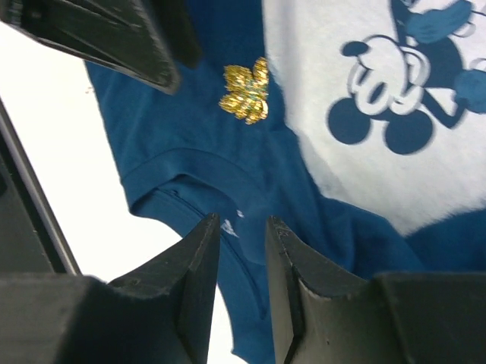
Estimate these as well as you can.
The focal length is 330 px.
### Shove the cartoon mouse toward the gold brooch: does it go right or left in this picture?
left

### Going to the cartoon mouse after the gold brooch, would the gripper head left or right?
right

